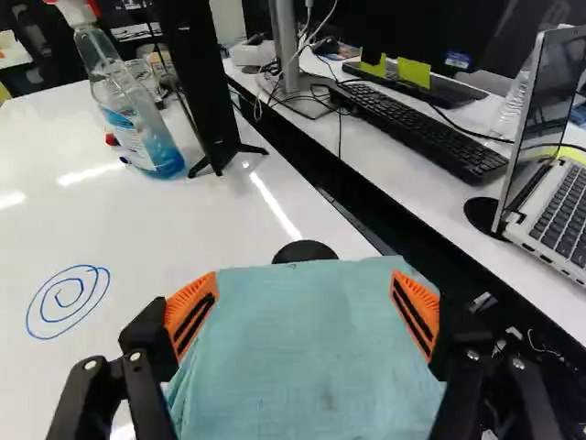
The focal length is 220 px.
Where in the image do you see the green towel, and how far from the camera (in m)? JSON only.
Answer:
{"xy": [310, 357], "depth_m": 0.200}

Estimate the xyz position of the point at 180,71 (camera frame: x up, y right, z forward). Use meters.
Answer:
(0.169, -0.129, 0.231)

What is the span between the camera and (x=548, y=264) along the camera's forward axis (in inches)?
10.67

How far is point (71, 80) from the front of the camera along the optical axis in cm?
101.9

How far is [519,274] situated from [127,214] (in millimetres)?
548

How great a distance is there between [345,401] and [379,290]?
10.7 centimetres

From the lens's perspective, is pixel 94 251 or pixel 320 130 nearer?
pixel 94 251

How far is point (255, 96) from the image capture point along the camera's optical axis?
0.619 meters

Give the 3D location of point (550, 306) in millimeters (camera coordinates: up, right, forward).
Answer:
(-88, 282, 238)

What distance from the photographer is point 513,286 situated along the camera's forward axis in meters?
0.255

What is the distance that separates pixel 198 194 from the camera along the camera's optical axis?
0.364 m

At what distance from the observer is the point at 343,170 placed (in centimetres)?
41.7

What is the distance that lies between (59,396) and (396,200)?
450mm

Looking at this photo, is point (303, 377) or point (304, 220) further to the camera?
point (304, 220)

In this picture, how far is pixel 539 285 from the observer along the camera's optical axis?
0.254 m

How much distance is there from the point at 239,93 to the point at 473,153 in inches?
26.28

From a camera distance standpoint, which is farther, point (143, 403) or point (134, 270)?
point (134, 270)

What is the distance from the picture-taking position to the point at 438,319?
11.6 centimetres
